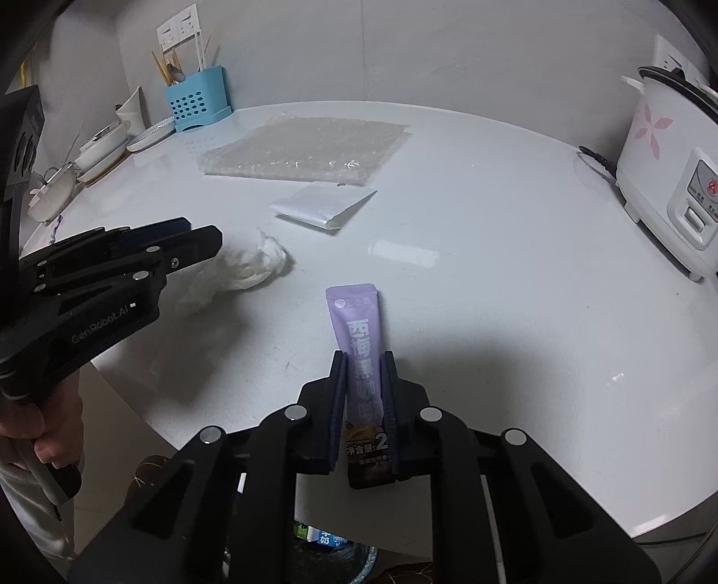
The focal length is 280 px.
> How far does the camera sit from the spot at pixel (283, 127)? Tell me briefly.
33.2 cm from the camera.
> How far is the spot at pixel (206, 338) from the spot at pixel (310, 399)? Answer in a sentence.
They're about 10.2 cm apart.
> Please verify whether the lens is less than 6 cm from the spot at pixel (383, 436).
no
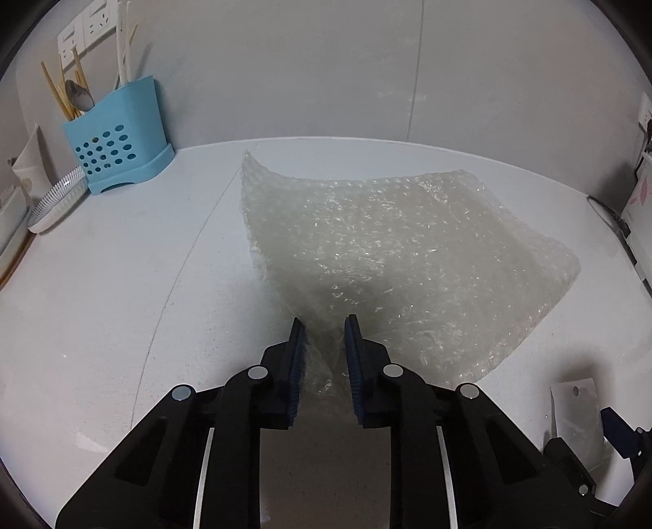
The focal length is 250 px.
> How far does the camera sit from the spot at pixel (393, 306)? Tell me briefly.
13.7 cm from the camera.
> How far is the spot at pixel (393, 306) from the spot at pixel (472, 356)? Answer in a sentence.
They're about 5.5 cm apart.
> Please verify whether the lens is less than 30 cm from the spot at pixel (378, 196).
yes
